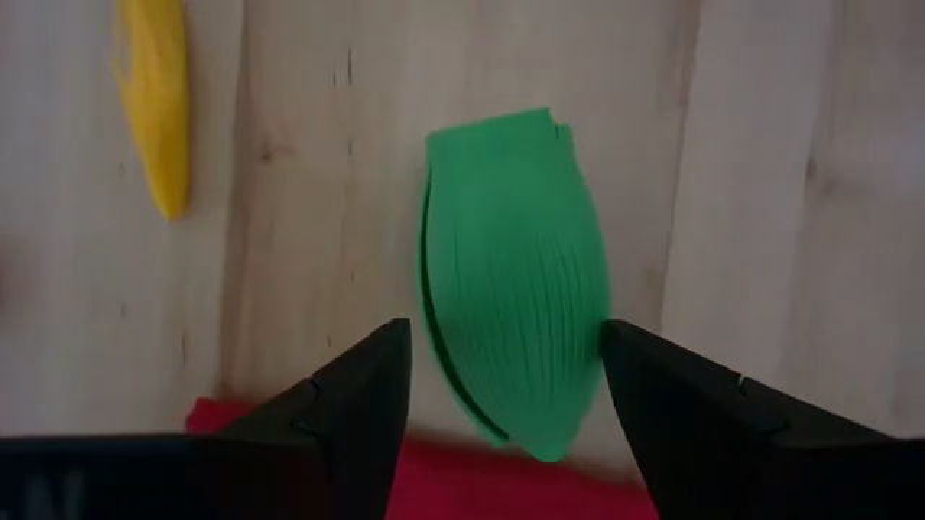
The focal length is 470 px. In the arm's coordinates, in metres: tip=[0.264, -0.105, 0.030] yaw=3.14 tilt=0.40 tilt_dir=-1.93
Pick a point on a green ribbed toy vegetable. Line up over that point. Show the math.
Green ribbed toy vegetable: at (512, 265)
Spot straight below the gripper: (509, 346)
Offset right in the picture ≈ 0.000 m
Offset up in the picture ≈ 0.019 m
Picture right, in the arm's axes = (cos(yaw), sin(yaw)) = (cos(3.14), sin(3.14)) = (-1.000, 0.002)
Picture up, in the arm's axes = (-sin(yaw), cos(yaw)) = (-0.002, -1.000)
Move = offset right × picture right + offset up × picture up = 0.000 × (-1.000, 0.002) + 0.019 × (-0.002, -1.000) = (0.000, -0.019) m
Goal = tip + move = (0.264, -0.105) + (0.000, -0.019) = (0.264, -0.124) m
Distance to move = √(0.000² + (-0.019)²) = 0.019 m
Lined up already (within 0.02 m)? 0.019 < 0.02, so yes
